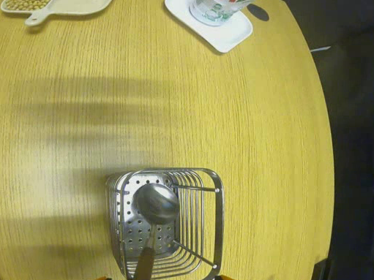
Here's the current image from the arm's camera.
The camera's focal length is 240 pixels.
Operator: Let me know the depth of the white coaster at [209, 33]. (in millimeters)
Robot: 332
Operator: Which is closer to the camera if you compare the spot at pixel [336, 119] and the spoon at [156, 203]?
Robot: spoon at [156, 203]
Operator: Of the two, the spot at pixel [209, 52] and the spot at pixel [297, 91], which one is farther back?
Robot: spot at pixel [297, 91]
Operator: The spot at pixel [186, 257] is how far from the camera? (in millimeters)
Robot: 247
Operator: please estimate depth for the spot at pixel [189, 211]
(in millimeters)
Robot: 255
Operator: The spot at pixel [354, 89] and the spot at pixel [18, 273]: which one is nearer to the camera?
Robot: spot at pixel [18, 273]
